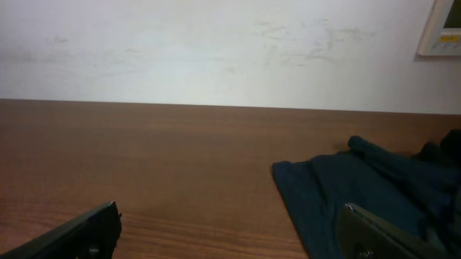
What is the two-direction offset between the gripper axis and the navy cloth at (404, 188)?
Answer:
0.25 meters to the right and 0.14 meters down
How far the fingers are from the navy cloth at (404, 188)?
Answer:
0.35 meters
